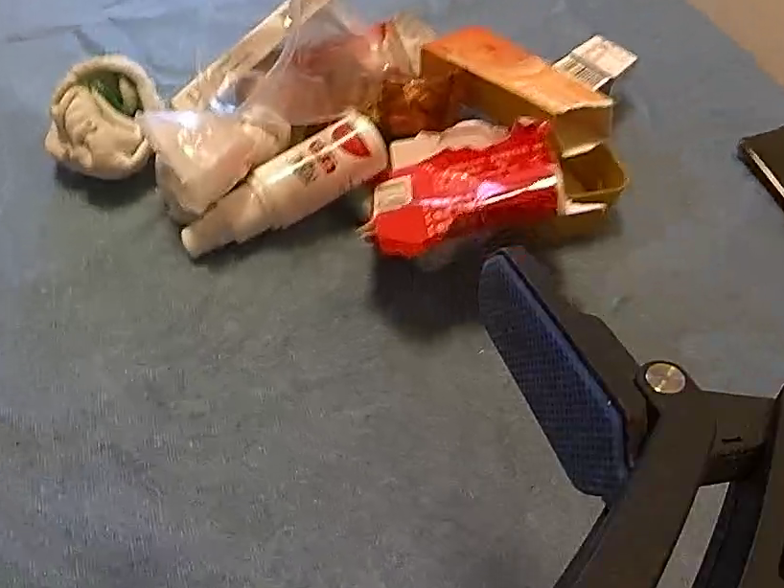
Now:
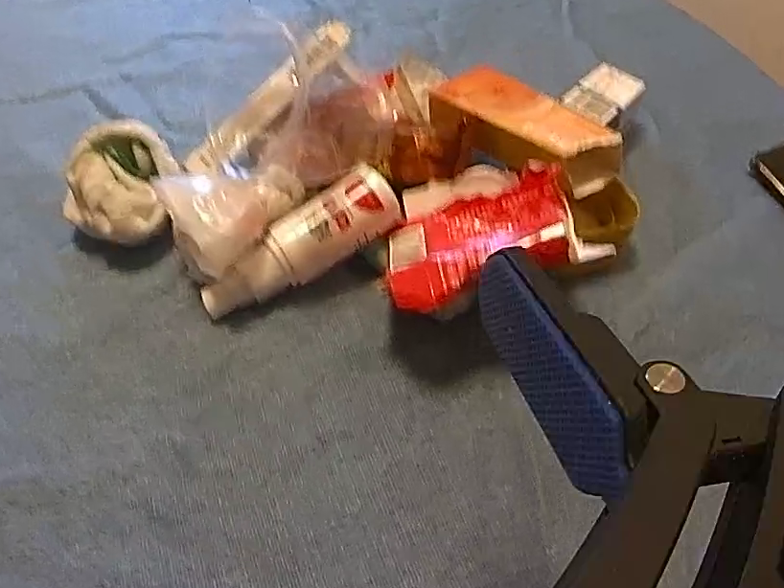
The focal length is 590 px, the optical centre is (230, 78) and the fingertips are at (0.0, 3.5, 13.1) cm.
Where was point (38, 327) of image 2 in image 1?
[15, 264]
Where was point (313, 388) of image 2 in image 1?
[292, 333]
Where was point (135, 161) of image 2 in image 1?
[121, 96]
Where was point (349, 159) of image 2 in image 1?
[338, 103]
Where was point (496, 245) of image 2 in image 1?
[484, 199]
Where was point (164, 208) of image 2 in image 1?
[148, 143]
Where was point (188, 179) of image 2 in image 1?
[174, 115]
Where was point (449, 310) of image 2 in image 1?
[434, 260]
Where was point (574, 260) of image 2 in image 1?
[561, 213]
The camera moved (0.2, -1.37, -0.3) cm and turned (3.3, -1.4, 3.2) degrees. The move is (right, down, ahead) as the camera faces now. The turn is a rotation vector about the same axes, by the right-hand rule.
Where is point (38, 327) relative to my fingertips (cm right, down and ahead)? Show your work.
In image 1: (15, 264)
Lens distortion: too large to triangulate
Estimated depth ≈ 25.1 cm
Right of the camera ≈ -9.1 cm
Down from the camera ≈ 11.8 cm
Offset = (right, down, depth) − fingertips = (-9.1, 11.8, 25.1) − (0.0, 3.5, 13.1) = (-9.1, 8.3, 12.0) cm
If I closed now, would that point be between the fingertips? no
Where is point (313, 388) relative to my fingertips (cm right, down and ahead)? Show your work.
In image 1: (292, 333)
Lens distortion: too large to triangulate
Estimated depth ≈ 21.5 cm
Right of the camera ≈ 3.4 cm
Down from the camera ≈ 12.6 cm
Offset = (right, down, depth) − fingertips = (3.4, 12.6, 21.5) − (0.0, 3.5, 13.1) = (3.4, 9.1, 8.4) cm
If I closed now, would that point be between the fingertips? no
